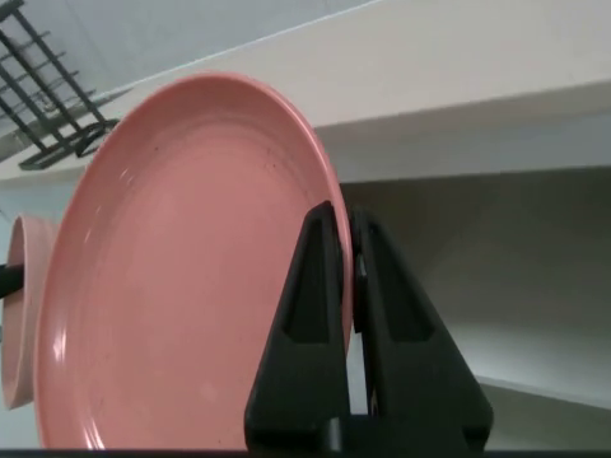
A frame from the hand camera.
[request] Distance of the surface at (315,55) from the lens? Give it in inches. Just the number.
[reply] 22.8
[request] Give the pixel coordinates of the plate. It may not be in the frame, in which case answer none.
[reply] (176,266)
